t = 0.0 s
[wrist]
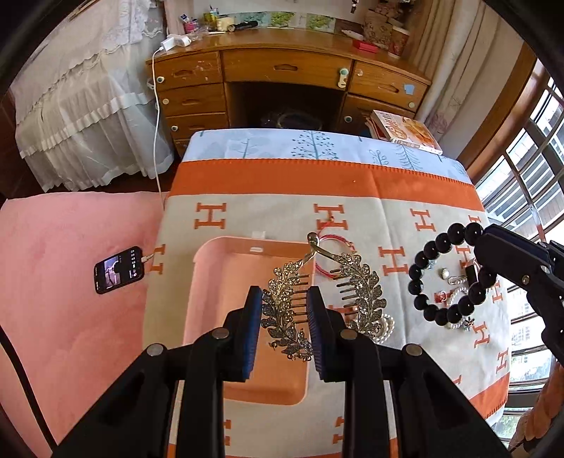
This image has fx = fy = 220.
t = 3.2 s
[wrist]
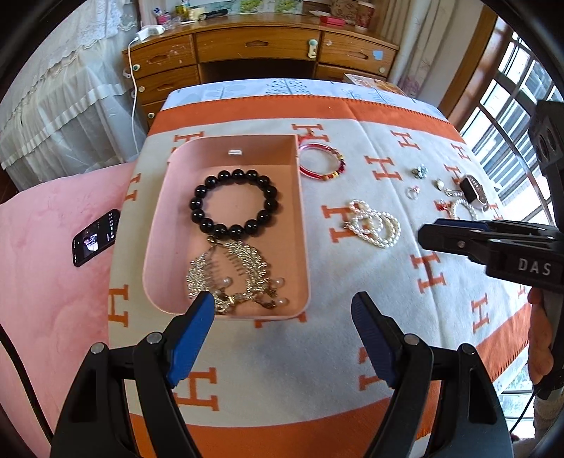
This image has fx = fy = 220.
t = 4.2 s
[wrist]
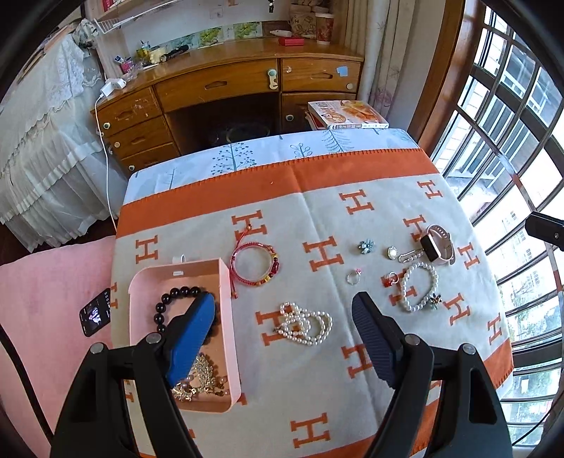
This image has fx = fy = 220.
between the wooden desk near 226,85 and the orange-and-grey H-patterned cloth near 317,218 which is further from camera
wooden desk
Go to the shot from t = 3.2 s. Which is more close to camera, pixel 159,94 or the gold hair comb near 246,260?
gold hair comb near 246,260
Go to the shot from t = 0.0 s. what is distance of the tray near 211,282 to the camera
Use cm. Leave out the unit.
25.7
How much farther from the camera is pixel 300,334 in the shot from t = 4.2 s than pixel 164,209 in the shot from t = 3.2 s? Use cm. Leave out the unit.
5.9
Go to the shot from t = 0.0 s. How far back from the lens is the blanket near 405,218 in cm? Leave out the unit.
31.5
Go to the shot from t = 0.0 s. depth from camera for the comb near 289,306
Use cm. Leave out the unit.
12.4
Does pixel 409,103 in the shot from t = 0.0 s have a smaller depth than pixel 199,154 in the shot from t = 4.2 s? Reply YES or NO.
NO
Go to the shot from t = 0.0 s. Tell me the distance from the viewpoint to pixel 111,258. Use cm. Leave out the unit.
40.2
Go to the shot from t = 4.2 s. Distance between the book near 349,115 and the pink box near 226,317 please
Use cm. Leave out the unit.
70.8
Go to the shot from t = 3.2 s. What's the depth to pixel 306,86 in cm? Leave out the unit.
35.5
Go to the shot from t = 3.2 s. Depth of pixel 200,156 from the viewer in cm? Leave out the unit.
22.1
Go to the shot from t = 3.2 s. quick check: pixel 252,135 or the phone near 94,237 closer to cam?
pixel 252,135
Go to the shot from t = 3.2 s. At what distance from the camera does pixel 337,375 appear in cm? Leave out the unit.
16.1
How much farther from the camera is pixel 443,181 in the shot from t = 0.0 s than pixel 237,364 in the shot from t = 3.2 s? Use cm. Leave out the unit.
20.1
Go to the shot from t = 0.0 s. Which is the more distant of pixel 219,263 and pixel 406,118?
pixel 406,118
